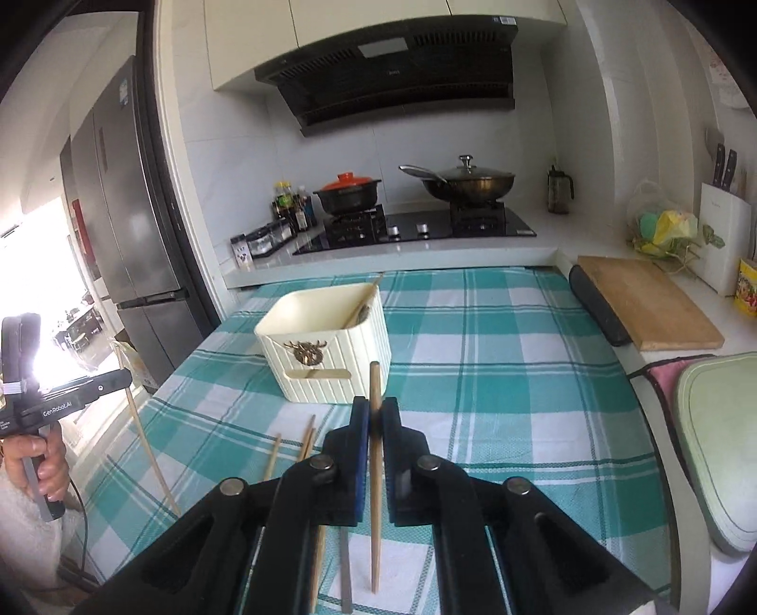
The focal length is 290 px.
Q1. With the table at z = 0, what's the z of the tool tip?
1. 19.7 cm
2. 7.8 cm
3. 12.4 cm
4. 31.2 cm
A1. 1

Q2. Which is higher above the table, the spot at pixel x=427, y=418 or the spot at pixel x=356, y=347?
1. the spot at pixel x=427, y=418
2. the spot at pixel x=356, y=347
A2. 2

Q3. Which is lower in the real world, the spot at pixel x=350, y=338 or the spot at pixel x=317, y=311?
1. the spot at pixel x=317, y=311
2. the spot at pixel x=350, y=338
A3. 1

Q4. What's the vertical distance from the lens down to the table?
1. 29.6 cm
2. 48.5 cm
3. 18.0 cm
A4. 1

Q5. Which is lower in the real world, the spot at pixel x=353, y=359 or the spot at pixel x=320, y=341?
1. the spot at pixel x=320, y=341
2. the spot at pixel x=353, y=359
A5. 2

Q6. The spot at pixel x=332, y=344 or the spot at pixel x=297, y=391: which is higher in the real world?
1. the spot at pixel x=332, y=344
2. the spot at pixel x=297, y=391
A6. 1

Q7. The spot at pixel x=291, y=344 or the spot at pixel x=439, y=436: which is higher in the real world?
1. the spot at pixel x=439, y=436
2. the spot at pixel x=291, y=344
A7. 2

